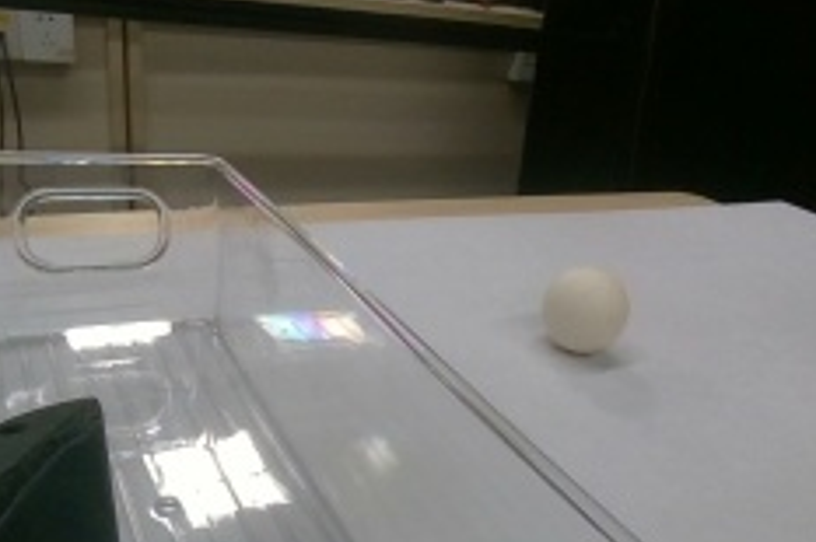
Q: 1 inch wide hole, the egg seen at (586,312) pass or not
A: No.
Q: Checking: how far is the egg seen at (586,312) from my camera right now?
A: ~13.3 inches.
